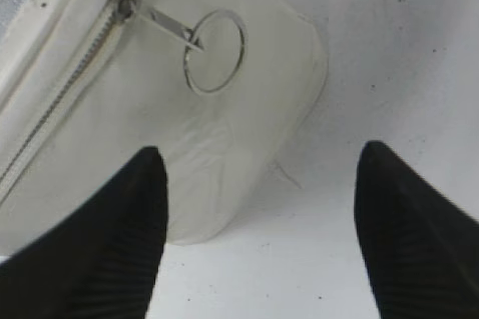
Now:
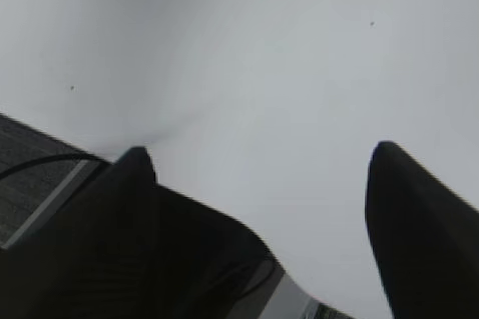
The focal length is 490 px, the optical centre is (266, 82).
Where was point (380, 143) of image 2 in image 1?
on the gripper
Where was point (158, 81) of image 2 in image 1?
out of view
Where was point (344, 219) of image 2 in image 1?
out of view
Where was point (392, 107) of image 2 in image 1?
out of view
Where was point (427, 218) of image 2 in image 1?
on the gripper
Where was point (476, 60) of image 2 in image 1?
out of view
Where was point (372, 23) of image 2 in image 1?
out of view
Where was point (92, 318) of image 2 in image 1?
on the gripper
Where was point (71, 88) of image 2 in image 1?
out of view
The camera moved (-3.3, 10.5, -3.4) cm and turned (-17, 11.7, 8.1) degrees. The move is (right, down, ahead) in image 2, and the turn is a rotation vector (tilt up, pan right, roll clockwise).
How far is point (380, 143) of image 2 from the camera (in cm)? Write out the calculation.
In image 1: it moves with the camera, so can't triangulate
Depth ≈ 11.8 cm
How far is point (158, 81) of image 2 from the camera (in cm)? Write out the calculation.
In image 1: out of view, so can't triangulate
Depth ≈ 28.5 cm
